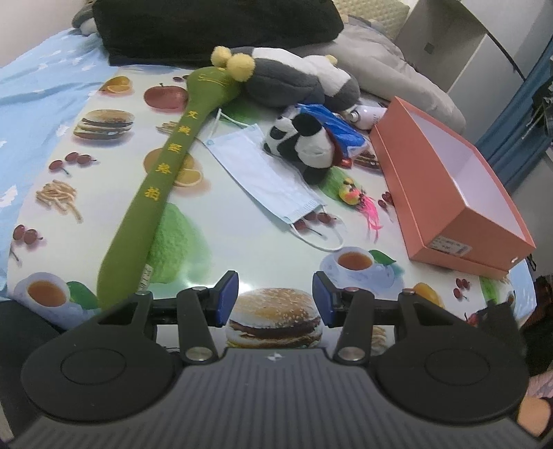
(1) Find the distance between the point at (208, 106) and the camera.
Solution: 36.0 centimeters
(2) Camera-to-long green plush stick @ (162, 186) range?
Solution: 25.3 centimeters
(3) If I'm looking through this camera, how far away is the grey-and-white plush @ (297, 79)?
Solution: 40.4 centimeters
